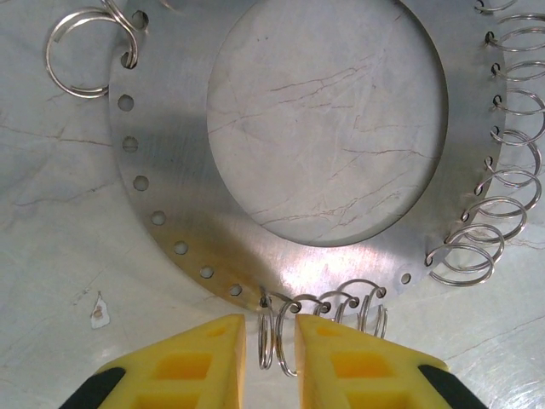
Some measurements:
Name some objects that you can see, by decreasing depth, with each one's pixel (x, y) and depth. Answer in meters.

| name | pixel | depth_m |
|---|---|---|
| silver metal key ring | [530, 204] | 0.140 |
| silver metal key ring | [515, 232] | 0.138 |
| silver metal key ring | [463, 232] | 0.134 |
| silver metal key ring | [486, 276] | 0.133 |
| silver metal key ring | [380, 327] | 0.131 |
| silver metal key ring | [497, 101] | 0.130 |
| silver metal key ring | [496, 70] | 0.127 |
| silver metal key ring | [281, 359] | 0.118 |
| silver metal key ring | [266, 320] | 0.116 |
| metal ring plate | [170, 175] | 0.100 |
| silver metal key ring | [82, 16] | 0.089 |

